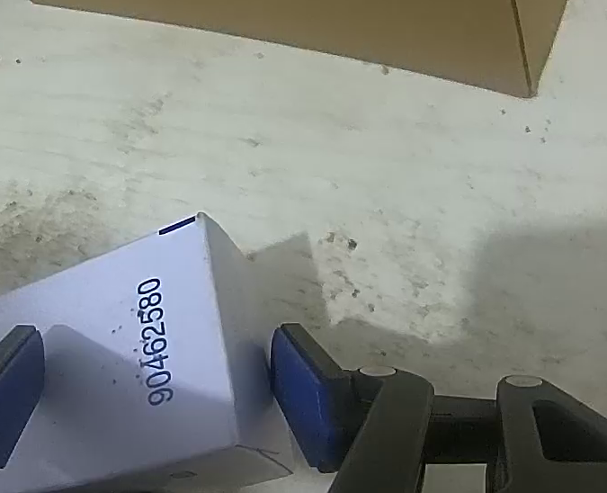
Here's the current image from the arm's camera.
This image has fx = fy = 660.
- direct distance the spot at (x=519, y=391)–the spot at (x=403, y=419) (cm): 1.8
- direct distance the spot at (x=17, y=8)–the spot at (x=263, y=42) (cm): 18.0
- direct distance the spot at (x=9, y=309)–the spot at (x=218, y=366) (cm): 5.6
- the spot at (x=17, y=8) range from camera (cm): 33.3
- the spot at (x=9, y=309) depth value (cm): 14.2
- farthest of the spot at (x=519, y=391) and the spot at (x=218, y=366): spot at (x=218, y=366)
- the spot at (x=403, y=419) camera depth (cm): 8.6
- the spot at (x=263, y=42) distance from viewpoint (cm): 24.1
